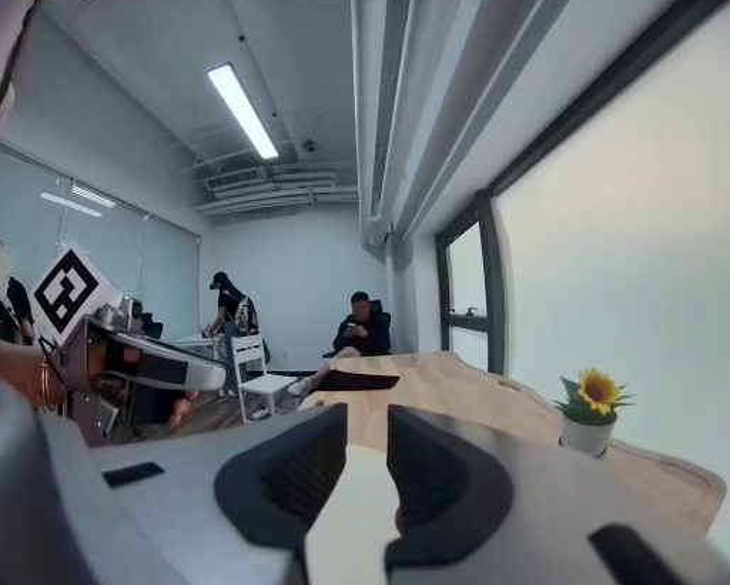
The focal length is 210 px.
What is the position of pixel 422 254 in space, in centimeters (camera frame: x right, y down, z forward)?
(60.5, -39.9, 220.2)

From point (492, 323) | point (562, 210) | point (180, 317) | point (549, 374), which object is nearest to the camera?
point (562, 210)

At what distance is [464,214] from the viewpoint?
160.0 centimetres

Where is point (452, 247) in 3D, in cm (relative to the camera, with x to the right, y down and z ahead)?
(85.8, -44.4, 200.4)

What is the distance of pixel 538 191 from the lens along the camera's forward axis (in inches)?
33.79

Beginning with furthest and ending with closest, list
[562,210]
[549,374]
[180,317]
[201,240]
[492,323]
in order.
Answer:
1. [201,240]
2. [180,317]
3. [492,323]
4. [549,374]
5. [562,210]

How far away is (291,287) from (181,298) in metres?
1.656

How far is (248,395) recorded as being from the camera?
238.4 cm

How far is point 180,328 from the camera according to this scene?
2.496 meters

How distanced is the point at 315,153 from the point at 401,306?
97.25 inches

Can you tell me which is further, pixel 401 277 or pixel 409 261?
pixel 401 277

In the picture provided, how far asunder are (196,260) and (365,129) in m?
3.336

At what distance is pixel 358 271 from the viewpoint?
3.237 meters

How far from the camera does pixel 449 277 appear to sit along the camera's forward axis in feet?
6.891

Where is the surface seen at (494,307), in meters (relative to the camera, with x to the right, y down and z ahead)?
(0.792, 0.090, 1.204)

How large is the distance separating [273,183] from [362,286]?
6.588 feet

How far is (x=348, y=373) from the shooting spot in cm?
98.7

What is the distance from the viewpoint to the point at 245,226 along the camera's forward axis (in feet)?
10.678

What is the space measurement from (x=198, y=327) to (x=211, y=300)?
0.474 metres

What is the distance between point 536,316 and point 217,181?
12.737 feet

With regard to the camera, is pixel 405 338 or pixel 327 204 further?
pixel 327 204

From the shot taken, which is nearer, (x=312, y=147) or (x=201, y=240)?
(x=312, y=147)

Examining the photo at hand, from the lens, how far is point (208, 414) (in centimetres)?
178.3
